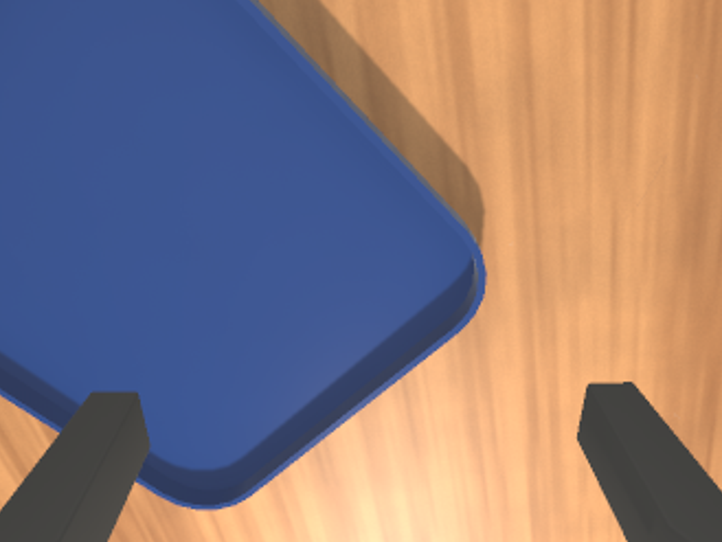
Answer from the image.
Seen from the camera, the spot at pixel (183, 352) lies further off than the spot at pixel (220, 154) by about 2.7 cm.
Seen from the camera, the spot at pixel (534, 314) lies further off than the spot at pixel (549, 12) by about 3.7 cm.
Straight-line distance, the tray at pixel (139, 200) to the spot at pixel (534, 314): 13.0 cm.
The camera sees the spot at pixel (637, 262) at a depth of 19.5 cm.
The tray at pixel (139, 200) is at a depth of 18.4 cm.
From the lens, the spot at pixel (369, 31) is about 16.8 cm away.
